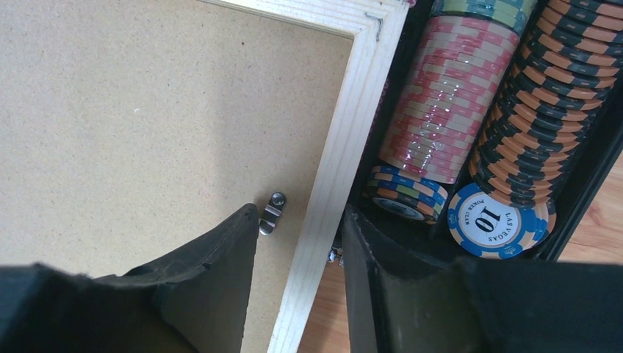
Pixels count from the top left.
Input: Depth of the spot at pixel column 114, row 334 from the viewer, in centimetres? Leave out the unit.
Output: 5.0
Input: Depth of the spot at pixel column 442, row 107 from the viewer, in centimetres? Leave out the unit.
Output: 13.3
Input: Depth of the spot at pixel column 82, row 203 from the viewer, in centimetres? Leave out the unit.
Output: 17.9
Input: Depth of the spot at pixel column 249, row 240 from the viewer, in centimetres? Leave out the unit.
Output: 13.5
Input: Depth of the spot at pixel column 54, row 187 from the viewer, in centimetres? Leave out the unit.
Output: 17.8
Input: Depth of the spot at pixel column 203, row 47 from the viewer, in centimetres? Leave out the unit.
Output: 14.5
